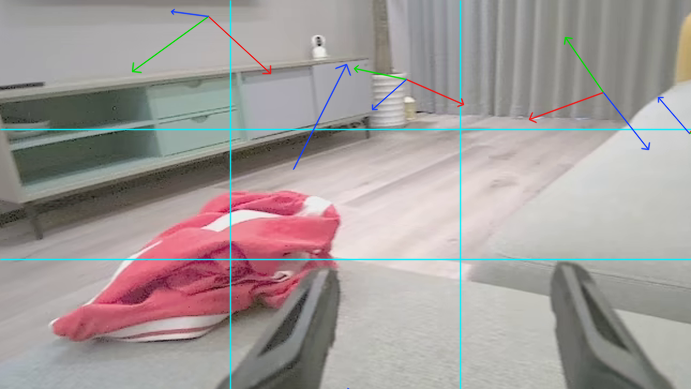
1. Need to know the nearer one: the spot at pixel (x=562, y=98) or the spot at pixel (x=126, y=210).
The spot at pixel (x=126, y=210)
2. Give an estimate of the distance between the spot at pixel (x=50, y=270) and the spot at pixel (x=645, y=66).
342 centimeters
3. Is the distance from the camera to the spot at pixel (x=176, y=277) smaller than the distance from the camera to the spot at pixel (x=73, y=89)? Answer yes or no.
Yes
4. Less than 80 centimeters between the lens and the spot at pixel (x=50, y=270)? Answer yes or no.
No
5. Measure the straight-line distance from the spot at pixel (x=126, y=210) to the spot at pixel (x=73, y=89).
50 centimeters
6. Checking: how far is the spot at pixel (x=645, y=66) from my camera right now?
328 centimeters
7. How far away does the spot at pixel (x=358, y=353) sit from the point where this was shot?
38 centimeters
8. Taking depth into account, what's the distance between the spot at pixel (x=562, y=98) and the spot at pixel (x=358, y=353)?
372 centimeters
